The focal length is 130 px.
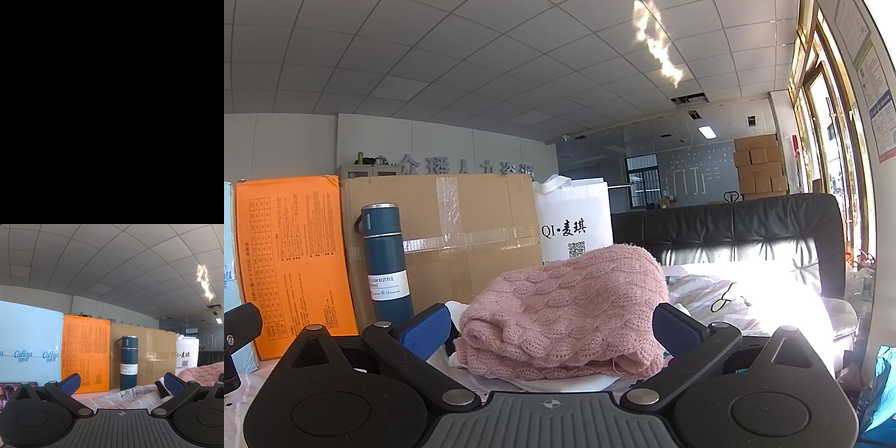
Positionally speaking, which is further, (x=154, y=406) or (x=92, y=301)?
(x=92, y=301)

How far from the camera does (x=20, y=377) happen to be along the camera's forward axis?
0.269 m

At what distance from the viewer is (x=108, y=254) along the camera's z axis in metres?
2.147

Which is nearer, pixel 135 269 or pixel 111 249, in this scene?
pixel 111 249

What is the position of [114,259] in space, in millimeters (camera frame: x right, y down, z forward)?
(10, -1561, 2271)

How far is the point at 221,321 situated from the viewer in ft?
14.385

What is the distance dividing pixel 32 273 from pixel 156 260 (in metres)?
2.943

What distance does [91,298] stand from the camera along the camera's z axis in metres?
4.366

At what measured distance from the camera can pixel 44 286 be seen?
3.346 metres

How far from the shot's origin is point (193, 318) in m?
5.164

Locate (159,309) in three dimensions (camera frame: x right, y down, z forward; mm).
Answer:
(1932, -1129, 4970)

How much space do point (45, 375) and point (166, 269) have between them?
9.761ft

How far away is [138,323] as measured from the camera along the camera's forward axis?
5.626 m

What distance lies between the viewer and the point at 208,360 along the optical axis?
1.419m

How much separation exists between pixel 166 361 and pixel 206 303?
14.673 feet

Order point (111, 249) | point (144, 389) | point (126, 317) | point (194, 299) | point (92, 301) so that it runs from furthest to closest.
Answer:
point (126, 317) > point (92, 301) > point (194, 299) > point (111, 249) > point (144, 389)

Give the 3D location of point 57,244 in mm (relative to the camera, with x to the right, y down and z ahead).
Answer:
(-1033, -1668, 1752)

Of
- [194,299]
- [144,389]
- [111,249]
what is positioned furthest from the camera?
[194,299]

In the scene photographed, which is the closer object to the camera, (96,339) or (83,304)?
(96,339)

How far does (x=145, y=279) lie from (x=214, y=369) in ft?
10.267

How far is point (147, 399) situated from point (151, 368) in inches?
11.44

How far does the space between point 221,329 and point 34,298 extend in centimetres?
778.4

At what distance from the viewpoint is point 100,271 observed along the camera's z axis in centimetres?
277.1
